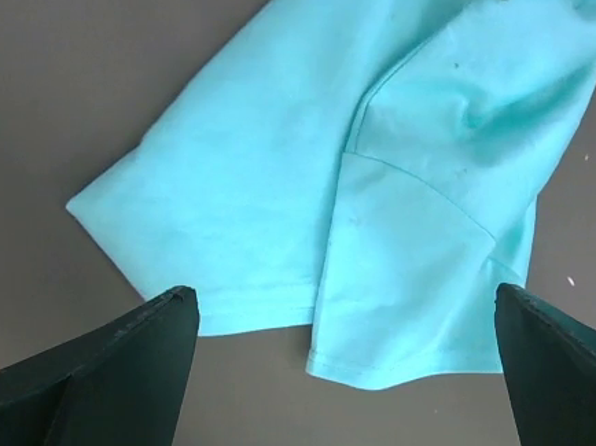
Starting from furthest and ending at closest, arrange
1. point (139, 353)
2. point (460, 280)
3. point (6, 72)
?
point (460, 280) → point (6, 72) → point (139, 353)

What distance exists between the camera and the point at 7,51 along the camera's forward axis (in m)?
0.300

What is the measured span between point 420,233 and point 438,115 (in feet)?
0.251

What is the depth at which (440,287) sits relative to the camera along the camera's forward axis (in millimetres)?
354

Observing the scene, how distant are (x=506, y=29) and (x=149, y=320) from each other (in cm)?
29.8

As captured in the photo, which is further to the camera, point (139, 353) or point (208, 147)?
point (208, 147)

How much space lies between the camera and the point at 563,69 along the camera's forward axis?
33.2cm

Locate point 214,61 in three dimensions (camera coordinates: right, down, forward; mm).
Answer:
(-47, -93, 314)

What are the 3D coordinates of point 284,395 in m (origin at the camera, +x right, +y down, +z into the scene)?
(-0.008, 0.113, 0.351)

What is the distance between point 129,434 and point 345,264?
0.244 meters

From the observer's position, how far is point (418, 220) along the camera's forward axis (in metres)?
0.345

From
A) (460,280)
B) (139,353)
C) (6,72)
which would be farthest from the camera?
(460,280)

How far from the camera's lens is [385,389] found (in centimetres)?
36.0

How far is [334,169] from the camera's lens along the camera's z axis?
335 millimetres

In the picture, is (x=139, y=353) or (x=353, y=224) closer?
(x=139, y=353)

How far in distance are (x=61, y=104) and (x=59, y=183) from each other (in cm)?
4.3

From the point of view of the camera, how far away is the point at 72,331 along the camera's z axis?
1.067 feet

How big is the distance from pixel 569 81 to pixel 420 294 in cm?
17.0

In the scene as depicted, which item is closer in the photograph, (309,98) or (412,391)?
(309,98)

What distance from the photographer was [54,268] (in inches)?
12.54

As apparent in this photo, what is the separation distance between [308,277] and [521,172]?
0.154 m

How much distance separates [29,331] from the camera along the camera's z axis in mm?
321

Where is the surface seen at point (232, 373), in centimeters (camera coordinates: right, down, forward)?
(-4.1, 9.6, 34.3)
